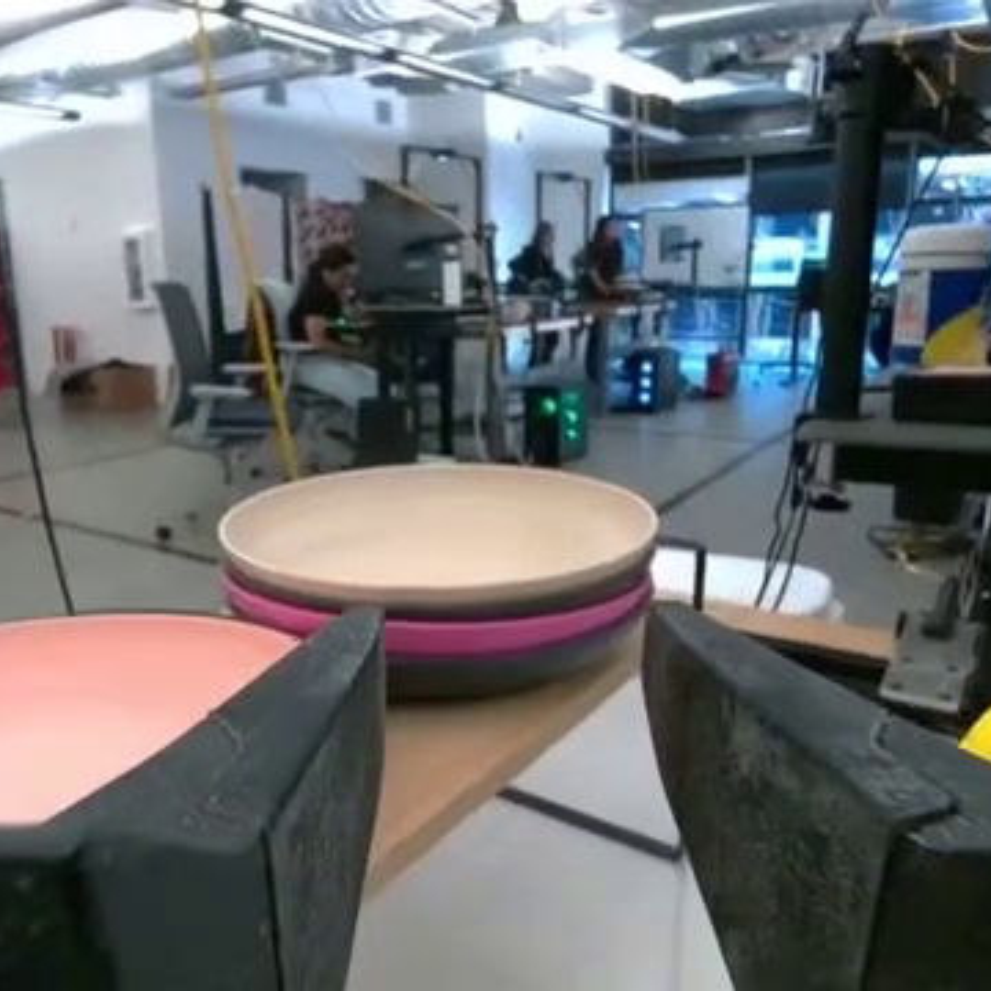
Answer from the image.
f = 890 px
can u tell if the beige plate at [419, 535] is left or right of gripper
left
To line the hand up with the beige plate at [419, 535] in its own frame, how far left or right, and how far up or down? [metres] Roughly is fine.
left 0.02 and down 0.12
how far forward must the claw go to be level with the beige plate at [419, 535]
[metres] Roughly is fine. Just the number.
0.35
